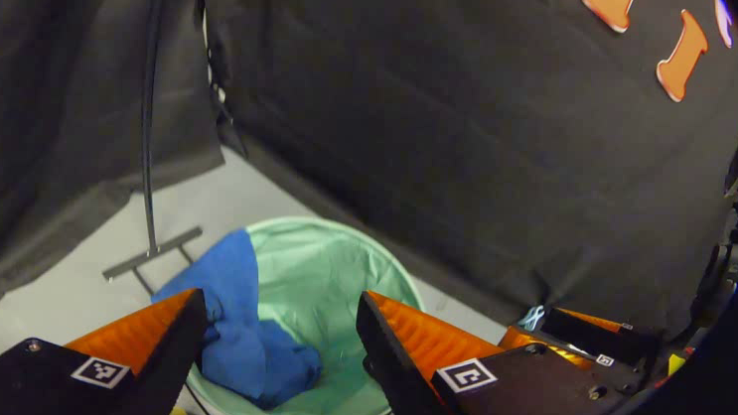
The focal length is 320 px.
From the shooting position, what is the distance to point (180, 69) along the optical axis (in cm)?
68.7

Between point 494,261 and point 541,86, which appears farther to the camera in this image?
point 494,261

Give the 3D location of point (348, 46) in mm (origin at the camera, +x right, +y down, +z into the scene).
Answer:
(-32, -451, 699)

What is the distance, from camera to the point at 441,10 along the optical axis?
0.563 meters

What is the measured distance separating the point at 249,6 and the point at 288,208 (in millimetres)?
743

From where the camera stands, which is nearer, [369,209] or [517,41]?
[517,41]

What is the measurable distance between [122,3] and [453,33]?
30.47 inches

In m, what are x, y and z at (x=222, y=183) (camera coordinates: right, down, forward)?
(-0.485, -0.085, 0.980)

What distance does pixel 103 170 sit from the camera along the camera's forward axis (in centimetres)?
65.7

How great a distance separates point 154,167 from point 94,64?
0.427 metres

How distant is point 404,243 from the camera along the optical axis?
3.538 ft

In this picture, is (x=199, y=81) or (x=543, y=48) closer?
(x=543, y=48)

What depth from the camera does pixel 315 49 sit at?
731 millimetres

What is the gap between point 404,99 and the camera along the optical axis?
751mm

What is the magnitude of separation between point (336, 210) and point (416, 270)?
0.367m

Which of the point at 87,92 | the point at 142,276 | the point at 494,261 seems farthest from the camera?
the point at 494,261

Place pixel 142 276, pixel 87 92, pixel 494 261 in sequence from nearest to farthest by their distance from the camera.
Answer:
pixel 87 92 < pixel 142 276 < pixel 494 261

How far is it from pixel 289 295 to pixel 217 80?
0.799 metres

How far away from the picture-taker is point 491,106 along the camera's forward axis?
0.688 metres

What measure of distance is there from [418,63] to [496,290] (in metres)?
0.882

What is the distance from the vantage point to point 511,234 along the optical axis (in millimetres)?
892

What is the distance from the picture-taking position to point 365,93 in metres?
0.776

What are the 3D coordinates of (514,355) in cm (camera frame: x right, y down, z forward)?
(5.4, 5.9, 9.2)
